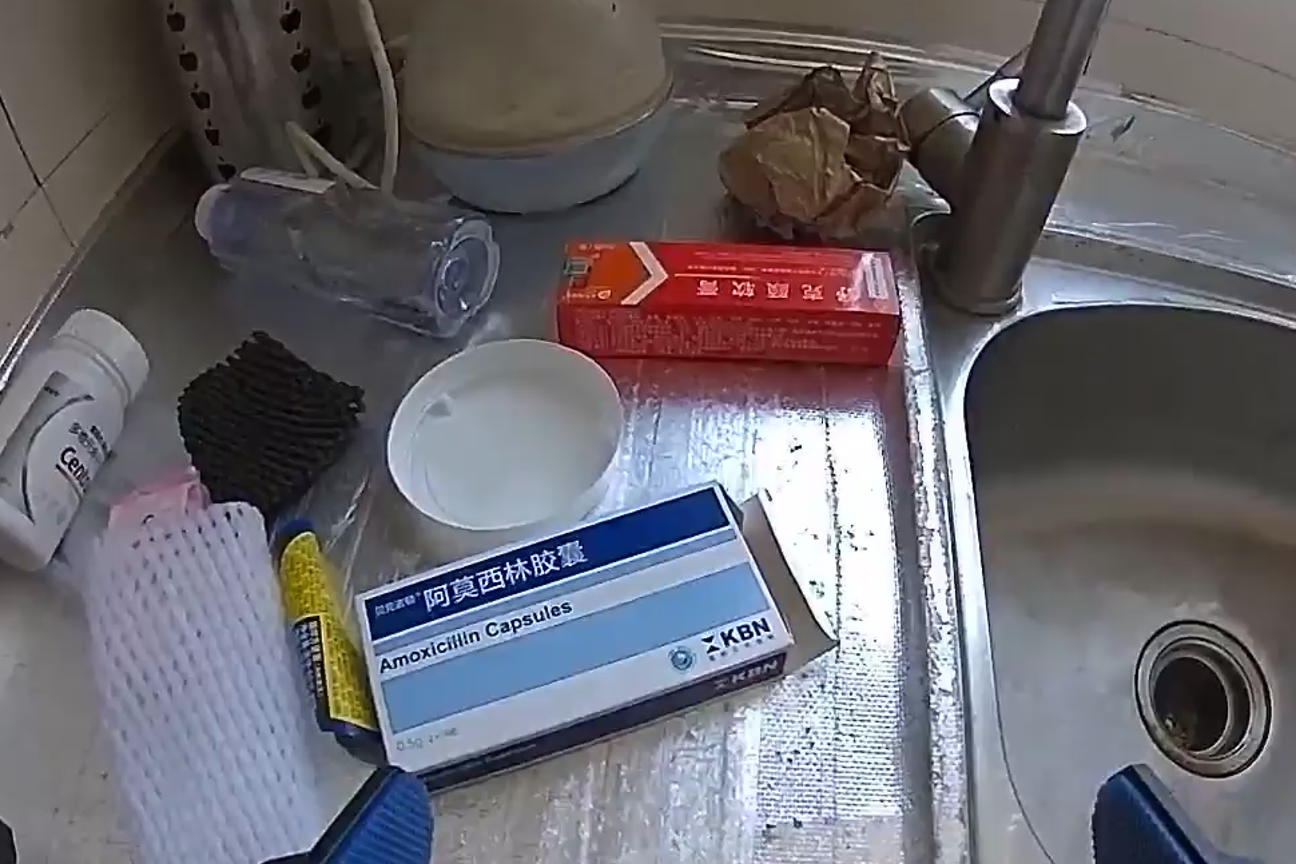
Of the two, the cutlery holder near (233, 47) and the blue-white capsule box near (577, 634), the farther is the cutlery holder.
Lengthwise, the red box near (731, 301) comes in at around 13.5 centimeters.
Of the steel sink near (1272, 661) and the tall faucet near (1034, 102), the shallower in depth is the tall faucet.
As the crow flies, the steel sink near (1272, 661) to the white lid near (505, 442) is 49.9 centimeters.
